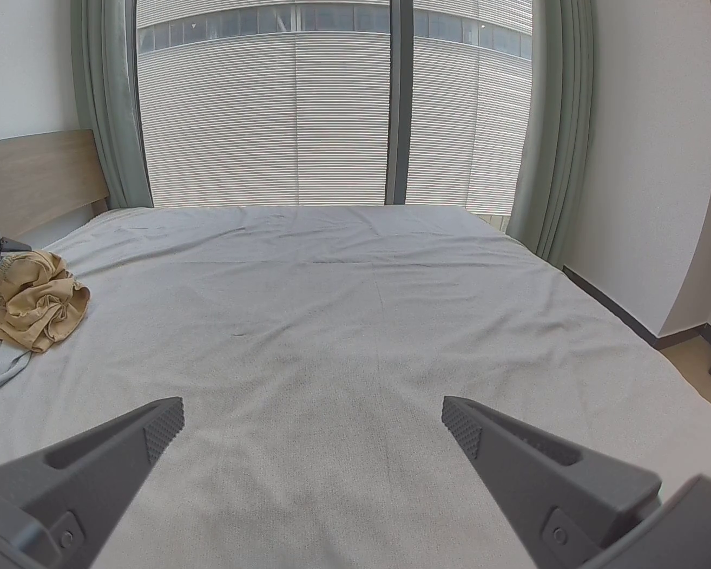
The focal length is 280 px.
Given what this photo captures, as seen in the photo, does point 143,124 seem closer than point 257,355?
No

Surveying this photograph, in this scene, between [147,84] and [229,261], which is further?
[147,84]

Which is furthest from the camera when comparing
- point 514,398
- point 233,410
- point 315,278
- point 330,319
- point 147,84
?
point 147,84

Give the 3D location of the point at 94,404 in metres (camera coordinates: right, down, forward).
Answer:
(-0.387, 0.197, 0.299)

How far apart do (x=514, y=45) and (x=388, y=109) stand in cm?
81.4

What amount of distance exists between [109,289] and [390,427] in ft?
2.381

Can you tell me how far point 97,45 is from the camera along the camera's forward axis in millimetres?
700

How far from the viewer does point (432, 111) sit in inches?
49.26

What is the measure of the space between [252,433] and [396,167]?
1328mm

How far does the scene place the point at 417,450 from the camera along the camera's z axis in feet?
1.047

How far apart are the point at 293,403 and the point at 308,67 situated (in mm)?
1479

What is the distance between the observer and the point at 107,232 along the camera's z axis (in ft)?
2.897

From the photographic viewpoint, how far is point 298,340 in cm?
48.4

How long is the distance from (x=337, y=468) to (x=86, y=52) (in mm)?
1931

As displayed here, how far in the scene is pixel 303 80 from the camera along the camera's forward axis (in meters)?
1.179

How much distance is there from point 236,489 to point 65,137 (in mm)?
1608

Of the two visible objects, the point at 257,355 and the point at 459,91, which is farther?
the point at 459,91

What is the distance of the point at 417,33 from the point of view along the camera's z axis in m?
1.060

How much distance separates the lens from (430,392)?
0.397 meters

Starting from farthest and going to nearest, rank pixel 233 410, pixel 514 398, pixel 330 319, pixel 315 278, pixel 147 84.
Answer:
pixel 147 84 > pixel 315 278 > pixel 330 319 > pixel 514 398 > pixel 233 410

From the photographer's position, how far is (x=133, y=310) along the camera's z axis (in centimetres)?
50.1

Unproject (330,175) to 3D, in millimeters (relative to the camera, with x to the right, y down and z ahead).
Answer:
(-123, -584, 1431)

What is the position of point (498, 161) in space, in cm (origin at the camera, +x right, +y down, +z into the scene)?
(80.7, -65.4, 140.0)
